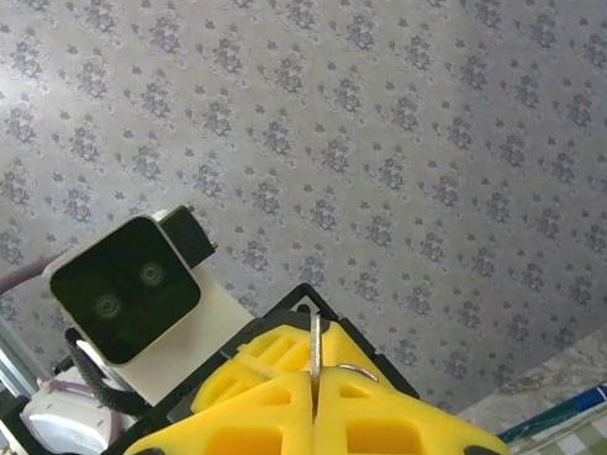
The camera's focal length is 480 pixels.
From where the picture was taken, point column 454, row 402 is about 0.790 m away.
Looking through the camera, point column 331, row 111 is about 0.675 m away.
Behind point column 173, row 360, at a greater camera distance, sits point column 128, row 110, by 0.463 m.
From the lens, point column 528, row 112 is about 0.698 m away.
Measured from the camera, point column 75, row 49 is 0.631 m away.
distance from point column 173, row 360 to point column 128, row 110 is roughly 0.543 m
